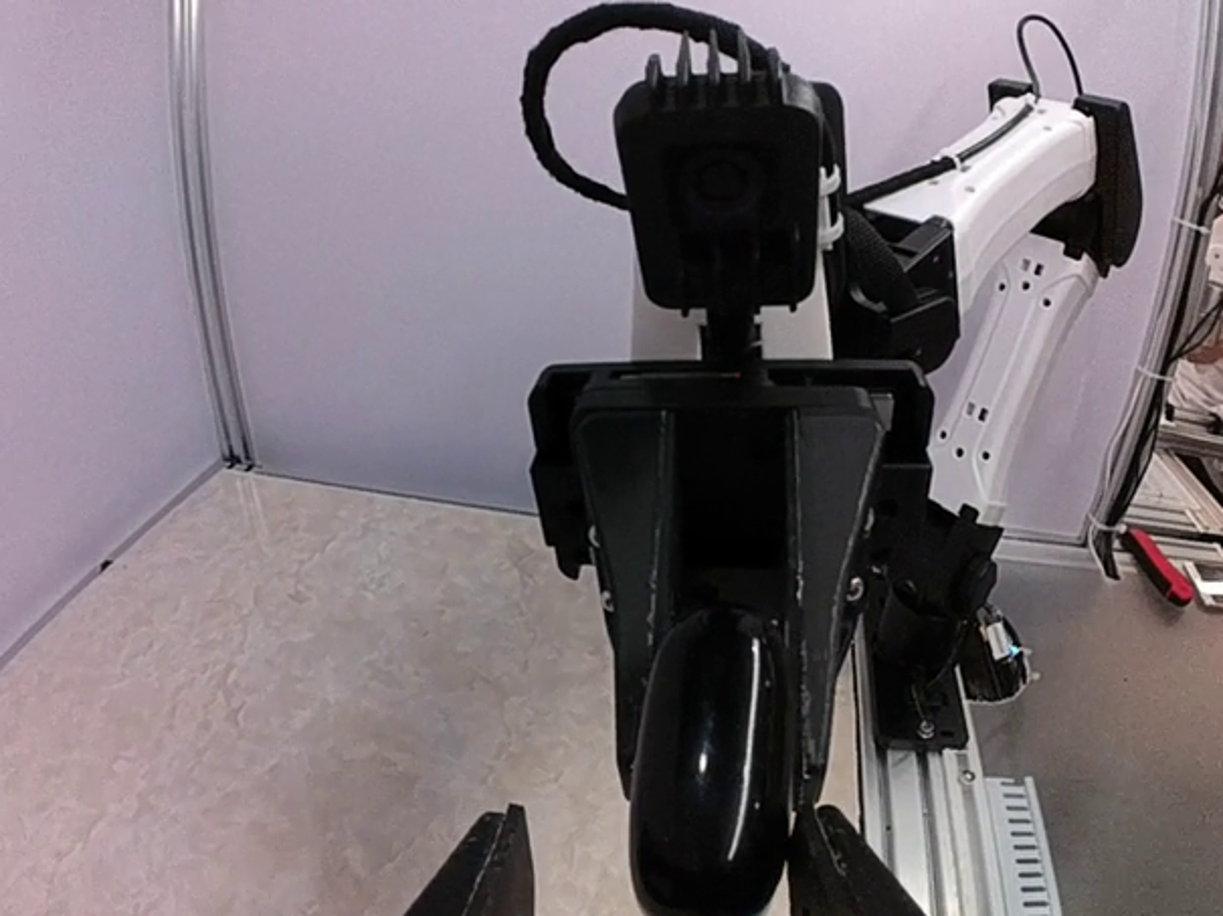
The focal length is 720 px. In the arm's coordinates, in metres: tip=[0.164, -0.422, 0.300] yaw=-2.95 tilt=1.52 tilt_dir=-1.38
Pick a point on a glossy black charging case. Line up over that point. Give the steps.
Glossy black charging case: at (708, 779)
Spot straight below the gripper: (657, 839)
Gap right in the image ≈ 0.006 m
Gap up in the image ≈ 0.000 m
Image right, in the arm's axes = (cos(yaw), sin(yaw)) = (cos(-2.95), sin(-2.95)) = (-0.982, -0.190)
Image up, in the arm's axes = (-sin(yaw), cos(yaw)) = (0.190, -0.982)
Move = gap right × image right + gap up × image up = 0.006 × (-0.982, -0.190) + 0.000 × (0.190, -0.982) = (-0.006, -0.001) m
New position = tip + move = (0.164, -0.422) + (-0.006, -0.001) = (0.158, -0.423) m
Length of the move = √((-0.006)² + (-0.001)²) = 0.006 m
Lined up to begin with (within 0.02 m)? 0.006 < 0.02, so yes
